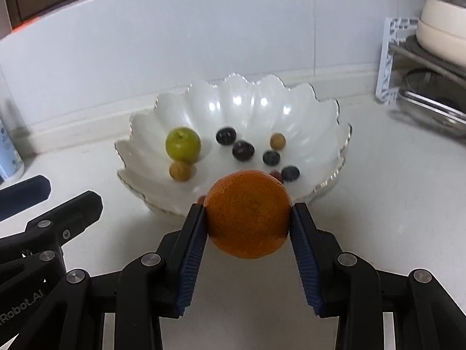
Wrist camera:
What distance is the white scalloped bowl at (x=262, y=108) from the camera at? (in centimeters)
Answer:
Approximately 41.2 centimeters.
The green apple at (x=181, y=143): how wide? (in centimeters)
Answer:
Approximately 4.7 centimeters.
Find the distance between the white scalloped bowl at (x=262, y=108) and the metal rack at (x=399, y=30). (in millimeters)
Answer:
Approximately 276 millimeters.
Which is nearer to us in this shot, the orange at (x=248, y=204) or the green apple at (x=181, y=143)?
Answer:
The orange.
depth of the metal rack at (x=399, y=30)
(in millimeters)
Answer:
Approximately 366 millimeters.
